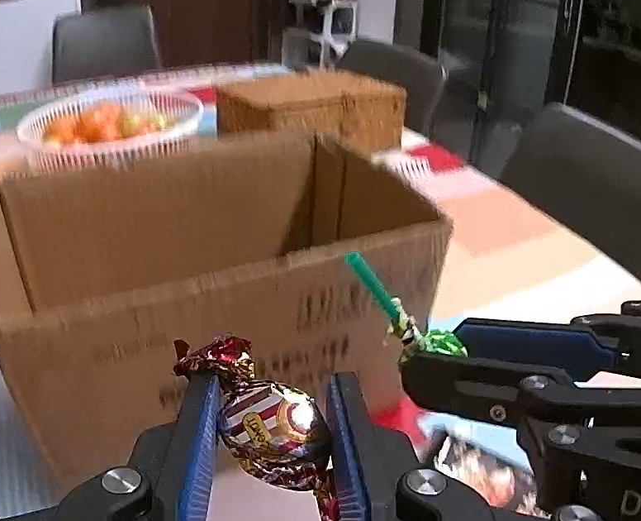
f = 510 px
Operator: From where this photo was taken, how far away is the green lollipop @ (432, 341)? (Unit: cm) Use a full sentence.
Robot: Looking through the camera, the green lollipop @ (432, 341) is about 16.1 cm away.
Operator: Order the desk @ (527, 234) and the foil-wrapped candy @ (275, 428) by distance to the camera: which is closest? Use a full sentence.
Robot: Between the desk @ (527, 234) and the foil-wrapped candy @ (275, 428), the one more in the foreground is the foil-wrapped candy.
Operator: The open cardboard box @ (213, 308) — depth? (Unit: cm) Use a full sentence.
Robot: Looking through the camera, the open cardboard box @ (213, 308) is about 20.8 cm away.
Operator: camera distance: the spot at (245, 63) less than the spot at (9, 190)?
Robot: no
Operator: how about the spot at (635, 326), is it farther than 7 cm from the camera
Robot: yes
Operator: Distance between the desk @ (527, 234) and the spot at (635, 326) please
(Unit: cm) Use a full sentence.
Robot: The distance separating the desk @ (527, 234) and the spot at (635, 326) is roughly 45.1 cm.
Operator: From the camera's point of view, is the spot at (567, 518) more than 12 cm away?
Robot: no
